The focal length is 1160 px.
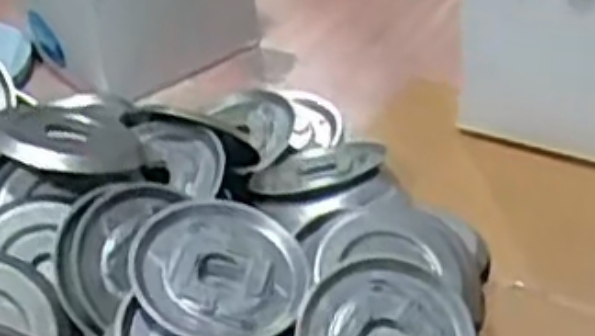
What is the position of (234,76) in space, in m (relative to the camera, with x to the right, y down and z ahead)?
(-0.048, -0.070, 0.878)

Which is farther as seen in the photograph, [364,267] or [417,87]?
[417,87]

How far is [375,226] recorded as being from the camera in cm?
59.6

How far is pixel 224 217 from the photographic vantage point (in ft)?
1.962

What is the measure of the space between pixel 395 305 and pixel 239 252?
8.3cm

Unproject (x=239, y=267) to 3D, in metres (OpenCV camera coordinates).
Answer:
(-0.028, 0.049, 0.580)

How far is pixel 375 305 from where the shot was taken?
22.31 inches

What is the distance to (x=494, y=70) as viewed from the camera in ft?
2.317

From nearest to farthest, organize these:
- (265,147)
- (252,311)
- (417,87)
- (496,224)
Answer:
(252,311)
(496,224)
(265,147)
(417,87)

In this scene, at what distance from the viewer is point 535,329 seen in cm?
59.9

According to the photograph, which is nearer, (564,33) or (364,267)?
(364,267)

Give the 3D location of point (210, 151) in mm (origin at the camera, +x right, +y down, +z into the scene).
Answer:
(-49, -10, 664)

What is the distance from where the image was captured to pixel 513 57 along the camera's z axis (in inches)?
27.16

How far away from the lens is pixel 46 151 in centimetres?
60.0

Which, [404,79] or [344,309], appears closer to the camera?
[344,309]

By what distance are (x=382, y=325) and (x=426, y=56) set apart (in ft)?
1.106

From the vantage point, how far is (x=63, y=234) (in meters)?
0.596

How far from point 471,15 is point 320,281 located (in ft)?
0.712

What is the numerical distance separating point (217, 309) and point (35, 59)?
0.422 m

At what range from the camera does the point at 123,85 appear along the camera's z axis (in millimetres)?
827

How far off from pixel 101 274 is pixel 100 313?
20mm

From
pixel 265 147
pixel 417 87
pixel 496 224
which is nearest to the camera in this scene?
pixel 496 224

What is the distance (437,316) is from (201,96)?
1.126 ft
